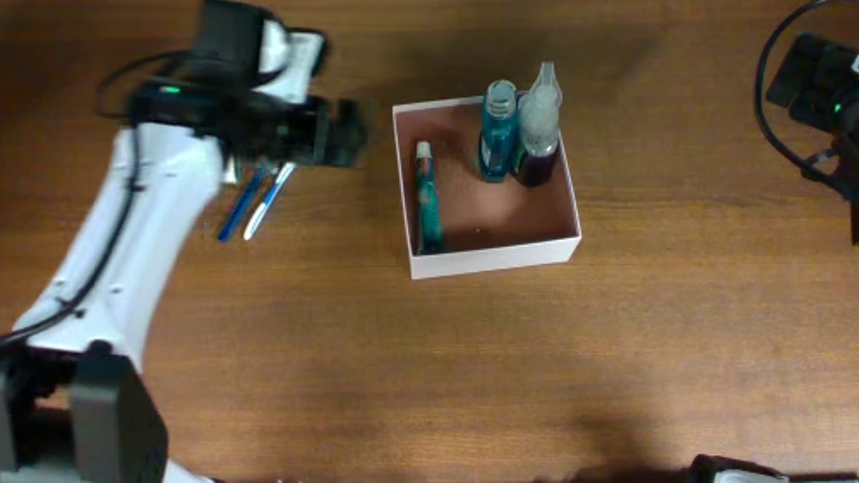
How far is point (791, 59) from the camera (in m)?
0.661
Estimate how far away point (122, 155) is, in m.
0.532
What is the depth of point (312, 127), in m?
0.727
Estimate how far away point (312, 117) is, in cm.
72.8
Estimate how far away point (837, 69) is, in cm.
63.3
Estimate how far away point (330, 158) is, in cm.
74.3
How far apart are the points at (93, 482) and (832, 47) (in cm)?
61.6
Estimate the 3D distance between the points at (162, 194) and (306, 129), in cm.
23.6
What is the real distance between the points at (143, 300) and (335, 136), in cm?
30.1
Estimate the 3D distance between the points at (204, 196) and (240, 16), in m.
0.157
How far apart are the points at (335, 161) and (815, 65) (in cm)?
42.3
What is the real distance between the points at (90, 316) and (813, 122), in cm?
57.1
